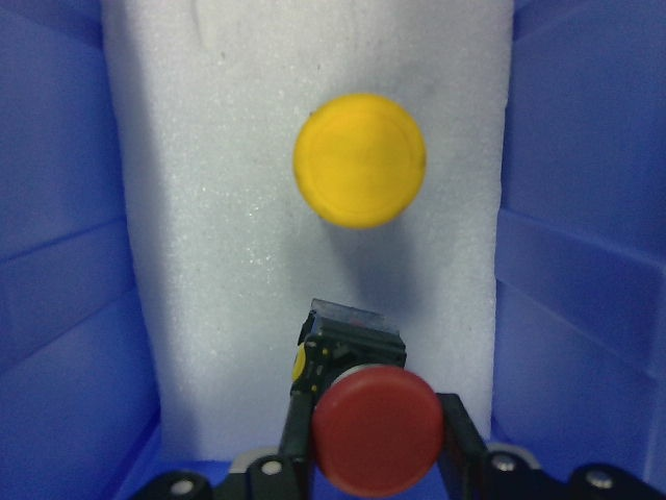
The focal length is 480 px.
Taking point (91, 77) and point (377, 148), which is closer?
point (377, 148)

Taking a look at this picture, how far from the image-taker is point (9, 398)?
0.139 meters

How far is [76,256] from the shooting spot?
17.4 cm

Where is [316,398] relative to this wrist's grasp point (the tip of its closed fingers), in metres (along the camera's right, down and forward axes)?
(-0.019, -0.009, 0.000)

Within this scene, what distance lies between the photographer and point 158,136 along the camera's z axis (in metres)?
0.221

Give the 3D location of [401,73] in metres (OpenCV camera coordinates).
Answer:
(0.029, -0.080, 0.220)

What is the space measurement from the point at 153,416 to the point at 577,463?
0.190 metres

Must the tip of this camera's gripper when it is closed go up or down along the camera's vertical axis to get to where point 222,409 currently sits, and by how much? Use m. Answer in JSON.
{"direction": "down", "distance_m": 0.024}

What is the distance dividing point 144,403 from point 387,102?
0.178 m

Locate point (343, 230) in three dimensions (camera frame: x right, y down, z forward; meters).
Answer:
(0.003, -0.009, 0.233)

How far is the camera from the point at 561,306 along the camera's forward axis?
17.9 centimetres

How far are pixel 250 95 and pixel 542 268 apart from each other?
0.147 m

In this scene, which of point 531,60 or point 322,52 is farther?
point 322,52

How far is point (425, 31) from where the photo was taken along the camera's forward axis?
21.7 centimetres

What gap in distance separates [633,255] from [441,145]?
0.351ft

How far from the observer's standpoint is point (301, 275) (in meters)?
0.237

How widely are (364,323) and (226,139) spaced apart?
110 mm

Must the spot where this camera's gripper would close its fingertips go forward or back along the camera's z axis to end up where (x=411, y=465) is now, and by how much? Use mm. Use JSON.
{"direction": "back", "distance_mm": 30}

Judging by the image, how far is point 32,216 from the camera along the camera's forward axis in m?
0.152

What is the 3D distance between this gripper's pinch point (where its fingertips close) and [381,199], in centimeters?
7.5

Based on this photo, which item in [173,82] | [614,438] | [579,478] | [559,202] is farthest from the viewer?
[173,82]

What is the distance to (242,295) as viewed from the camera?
0.238 m

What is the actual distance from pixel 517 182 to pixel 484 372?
100 mm

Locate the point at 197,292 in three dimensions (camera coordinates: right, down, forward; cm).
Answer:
(-6.9, 2.1, 23.6)

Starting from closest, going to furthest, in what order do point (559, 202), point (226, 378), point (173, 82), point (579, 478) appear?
point (579, 478) < point (559, 202) < point (173, 82) < point (226, 378)

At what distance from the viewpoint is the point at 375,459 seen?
0.130 meters

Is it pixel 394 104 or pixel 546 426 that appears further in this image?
pixel 546 426
